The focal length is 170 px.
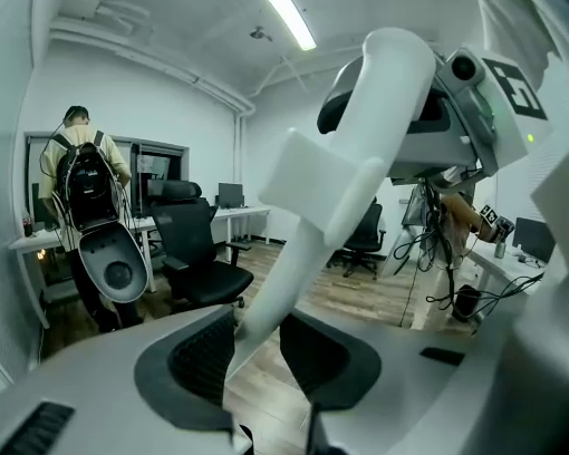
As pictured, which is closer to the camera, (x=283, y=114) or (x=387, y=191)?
(x=387, y=191)

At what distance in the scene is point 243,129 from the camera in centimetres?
329.2

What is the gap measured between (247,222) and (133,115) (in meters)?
2.881

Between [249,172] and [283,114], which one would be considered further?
[249,172]

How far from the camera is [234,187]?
9.926 ft

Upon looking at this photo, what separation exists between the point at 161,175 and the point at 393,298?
3514 millimetres

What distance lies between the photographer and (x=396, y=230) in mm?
2573

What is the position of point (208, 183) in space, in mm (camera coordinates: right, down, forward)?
(-1328, -782, 2706)

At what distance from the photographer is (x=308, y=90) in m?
2.679

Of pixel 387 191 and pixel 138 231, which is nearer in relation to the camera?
pixel 138 231

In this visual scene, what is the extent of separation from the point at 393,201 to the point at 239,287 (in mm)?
2636

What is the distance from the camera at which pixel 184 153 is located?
90.55 inches

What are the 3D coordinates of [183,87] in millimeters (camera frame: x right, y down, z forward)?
(-1527, -2253, 1900)

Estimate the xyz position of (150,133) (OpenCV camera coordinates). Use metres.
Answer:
(-1.779, -1.297, 1.662)

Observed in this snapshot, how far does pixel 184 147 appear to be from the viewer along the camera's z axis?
2.213 metres

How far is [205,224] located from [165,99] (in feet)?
7.006

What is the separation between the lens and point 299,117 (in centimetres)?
286.3

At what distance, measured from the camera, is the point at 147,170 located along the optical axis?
1.879m

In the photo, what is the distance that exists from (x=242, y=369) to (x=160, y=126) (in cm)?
291.1

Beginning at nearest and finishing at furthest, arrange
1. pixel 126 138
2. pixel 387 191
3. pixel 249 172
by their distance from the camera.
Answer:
pixel 126 138
pixel 387 191
pixel 249 172

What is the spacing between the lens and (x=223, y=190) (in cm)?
278.6

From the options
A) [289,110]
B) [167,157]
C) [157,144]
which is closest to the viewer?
[157,144]

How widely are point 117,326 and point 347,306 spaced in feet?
6.690
